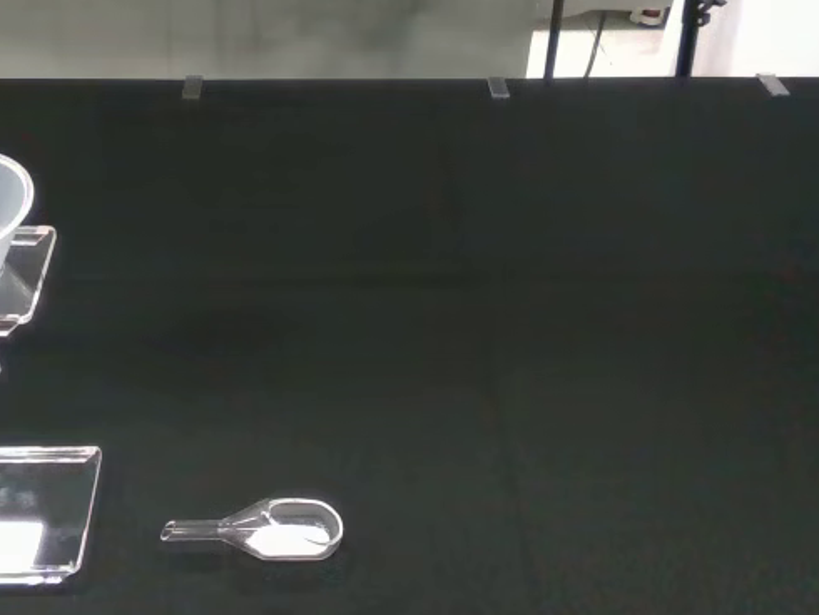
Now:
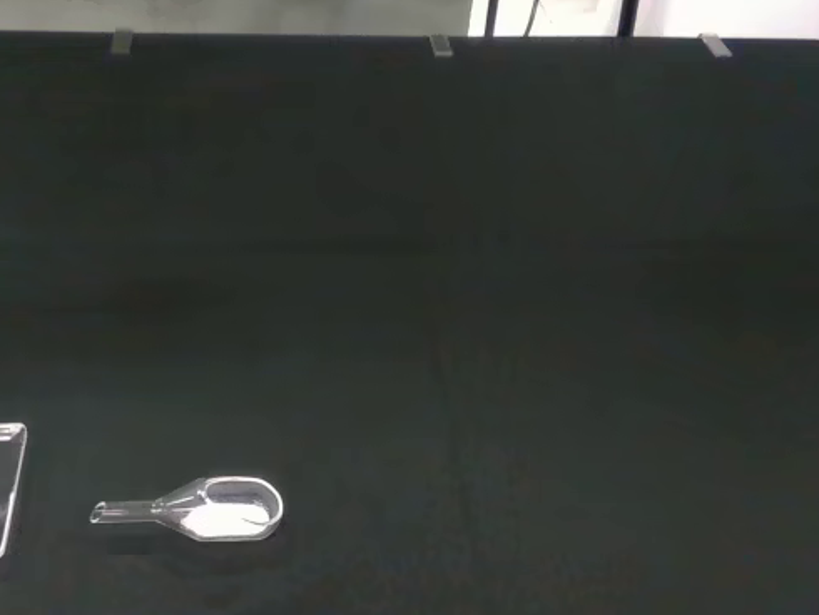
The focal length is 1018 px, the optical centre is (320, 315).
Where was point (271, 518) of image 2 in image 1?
[332, 539]
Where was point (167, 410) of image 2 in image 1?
[233, 435]
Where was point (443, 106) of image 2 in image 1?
[500, 145]
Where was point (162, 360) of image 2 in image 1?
[229, 388]
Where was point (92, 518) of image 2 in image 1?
[162, 536]
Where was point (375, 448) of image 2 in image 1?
[432, 474]
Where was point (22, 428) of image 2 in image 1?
[97, 451]
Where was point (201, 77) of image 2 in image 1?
[266, 121]
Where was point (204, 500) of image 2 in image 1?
[268, 520]
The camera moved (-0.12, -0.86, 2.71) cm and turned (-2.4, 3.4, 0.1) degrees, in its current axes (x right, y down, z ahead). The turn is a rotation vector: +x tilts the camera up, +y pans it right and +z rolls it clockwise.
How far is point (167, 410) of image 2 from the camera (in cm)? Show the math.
Same point in image 1: (233, 435)
Lens distortion: small
Corrected for the turn = (233, 435) rotated by (2.4, -3.4, -0.1) degrees = (172, 393)
Parallax in y = 393 - 410 = -17 px
Pixels from centre = 393 - 315 = 78 px
Depth = (focal length × move down - pixels from centre × move ahead) / parallax = (1018 × (-0.86) - 78 × 2.71) / (-17) = (-875.48 - 211.38) / (-17) = -1086.86 / (-17) = 63.9 cm
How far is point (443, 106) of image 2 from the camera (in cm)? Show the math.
Same point in image 1: (500, 145)
Lens distortion: small
Corrected for the turn = (500, 145) rotated by (2.4, -3.4, -0.1) degrees = (439, 102)
Parallax in x = 439 - 443 = -4 px, too small to triangulate
Estimated depth ≈ 93.1 cm
